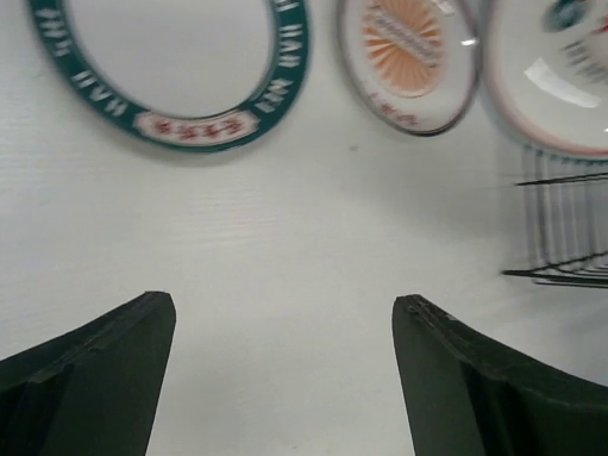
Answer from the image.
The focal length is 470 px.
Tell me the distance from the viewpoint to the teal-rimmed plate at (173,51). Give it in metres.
0.342 metres

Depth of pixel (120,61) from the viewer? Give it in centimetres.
32.2 centimetres

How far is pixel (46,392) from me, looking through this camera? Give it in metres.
0.073 metres

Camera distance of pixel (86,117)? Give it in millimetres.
311 millimetres

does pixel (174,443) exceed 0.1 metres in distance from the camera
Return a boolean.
true

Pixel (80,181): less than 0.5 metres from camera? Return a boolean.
true

